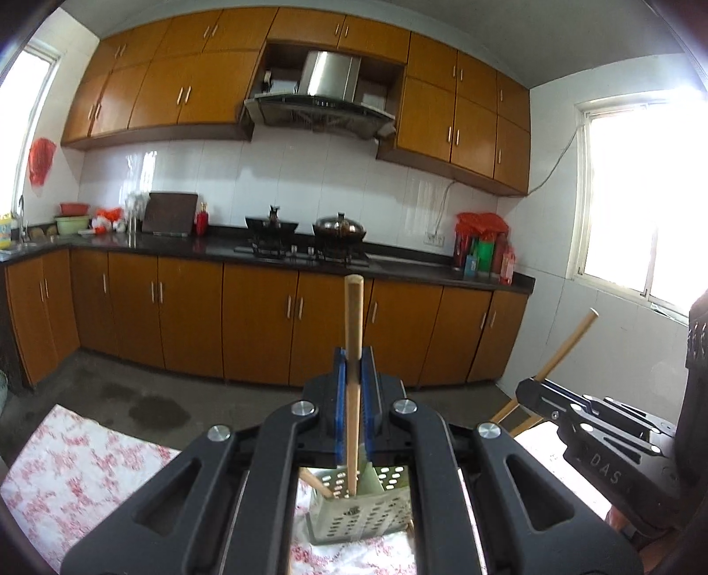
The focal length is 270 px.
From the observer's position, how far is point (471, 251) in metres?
1.940

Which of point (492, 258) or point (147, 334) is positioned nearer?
point (147, 334)

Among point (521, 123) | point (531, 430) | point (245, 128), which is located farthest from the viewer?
point (521, 123)

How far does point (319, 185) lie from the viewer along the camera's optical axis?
1771 mm

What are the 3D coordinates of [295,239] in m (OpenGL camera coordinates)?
(-0.350, 0.307, -1.639)

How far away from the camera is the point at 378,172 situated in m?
1.827

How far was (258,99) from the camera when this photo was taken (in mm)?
1149

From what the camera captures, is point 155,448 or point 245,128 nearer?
point 155,448

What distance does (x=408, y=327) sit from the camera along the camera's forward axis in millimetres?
1514

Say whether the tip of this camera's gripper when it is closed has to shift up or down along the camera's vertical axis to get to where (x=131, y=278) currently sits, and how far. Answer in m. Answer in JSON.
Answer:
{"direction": "up", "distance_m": 0.088}

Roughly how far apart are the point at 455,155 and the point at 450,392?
160.0 cm

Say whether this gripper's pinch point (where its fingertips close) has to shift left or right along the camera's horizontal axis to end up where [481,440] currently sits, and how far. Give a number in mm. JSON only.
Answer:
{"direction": "right", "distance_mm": 36}

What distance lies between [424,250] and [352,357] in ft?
6.665

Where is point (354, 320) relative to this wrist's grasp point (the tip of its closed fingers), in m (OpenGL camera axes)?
(0.001, 0.023, 0.028)

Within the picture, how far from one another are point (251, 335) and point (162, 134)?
1.496m

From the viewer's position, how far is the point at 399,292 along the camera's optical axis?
1.447 metres

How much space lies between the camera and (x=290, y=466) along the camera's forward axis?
0.178ft

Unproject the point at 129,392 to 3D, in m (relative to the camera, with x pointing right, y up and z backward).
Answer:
(-1.247, -0.579, -1.052)

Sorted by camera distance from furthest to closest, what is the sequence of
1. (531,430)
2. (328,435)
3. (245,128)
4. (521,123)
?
(521,123) > (245,128) > (531,430) > (328,435)

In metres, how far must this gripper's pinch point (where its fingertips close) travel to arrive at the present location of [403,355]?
1.504

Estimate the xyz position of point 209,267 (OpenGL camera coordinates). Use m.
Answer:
(-0.705, 0.105, -1.213)

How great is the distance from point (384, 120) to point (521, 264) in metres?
1.417

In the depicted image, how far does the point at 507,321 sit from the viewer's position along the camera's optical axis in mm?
1666

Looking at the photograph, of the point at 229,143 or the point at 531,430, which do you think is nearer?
the point at 531,430

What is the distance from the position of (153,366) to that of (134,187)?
1343 mm

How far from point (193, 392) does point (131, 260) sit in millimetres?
810

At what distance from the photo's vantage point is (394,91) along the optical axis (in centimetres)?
148.2
